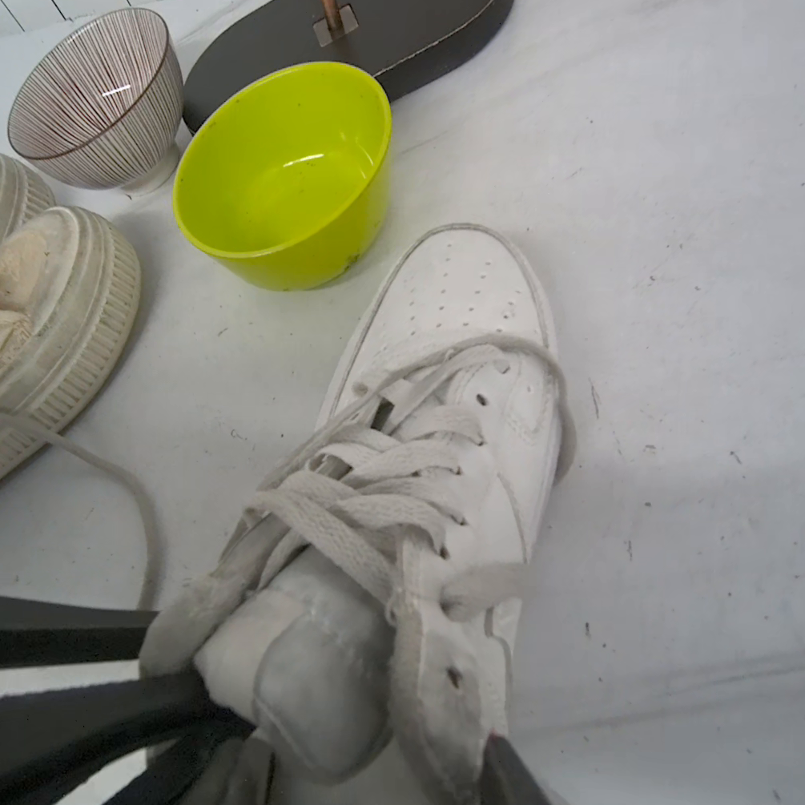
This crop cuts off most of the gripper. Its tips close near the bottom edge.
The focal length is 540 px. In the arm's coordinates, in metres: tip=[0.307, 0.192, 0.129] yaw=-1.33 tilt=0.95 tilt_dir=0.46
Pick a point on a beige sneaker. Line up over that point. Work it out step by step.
Beige sneaker: pixel (1, 332)
Spot straight below the gripper: (455, 760)
Error right in the image: about -0.213 m
Error up in the image: about 0.181 m
Image right, in the arm's axes = (cos(yaw), sin(yaw)) = (cos(-1.33), sin(-1.33)) = (0.238, -0.971)
Image up, in the arm's axes = (-sin(yaw), cos(yaw)) = (0.971, 0.238)
Move = error right * image right + error up * image up = -0.213 * (0.238, -0.971) + 0.181 * (0.971, 0.238) = (0.125, 0.250) m
New position = tip + move = (0.307, 0.192) + (0.125, 0.250) = (0.432, 0.442) m
Distance to move = sqrt(0.125^2 + 0.250^2) = 0.280 m
Lined up before the move (within 0.02 m)? 0.280 >= 0.02, so no
